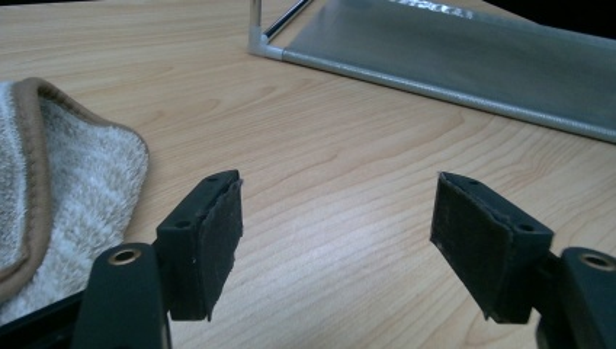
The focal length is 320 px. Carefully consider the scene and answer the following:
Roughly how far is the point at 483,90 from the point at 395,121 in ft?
0.393

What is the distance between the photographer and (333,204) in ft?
0.616

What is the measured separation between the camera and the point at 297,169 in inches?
8.05

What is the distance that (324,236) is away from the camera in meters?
0.172

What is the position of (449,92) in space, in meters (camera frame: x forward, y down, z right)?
(0.282, -0.075, 0.126)

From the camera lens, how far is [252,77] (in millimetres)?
276

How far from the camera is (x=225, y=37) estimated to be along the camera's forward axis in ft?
1.069

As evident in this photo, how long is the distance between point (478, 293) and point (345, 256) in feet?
0.300

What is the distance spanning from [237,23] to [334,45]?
11.3cm

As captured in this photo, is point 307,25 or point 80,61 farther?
point 307,25

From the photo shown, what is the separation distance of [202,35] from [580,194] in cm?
35.2

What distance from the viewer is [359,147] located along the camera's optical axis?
0.227m

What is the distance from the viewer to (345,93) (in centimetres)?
27.5

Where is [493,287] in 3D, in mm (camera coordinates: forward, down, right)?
(72, 25, 42)

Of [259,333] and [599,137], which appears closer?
[259,333]

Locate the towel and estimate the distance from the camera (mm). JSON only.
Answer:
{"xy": [71, 175], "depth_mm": 159}

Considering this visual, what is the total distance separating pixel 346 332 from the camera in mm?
139

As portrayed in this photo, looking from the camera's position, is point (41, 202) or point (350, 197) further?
point (350, 197)
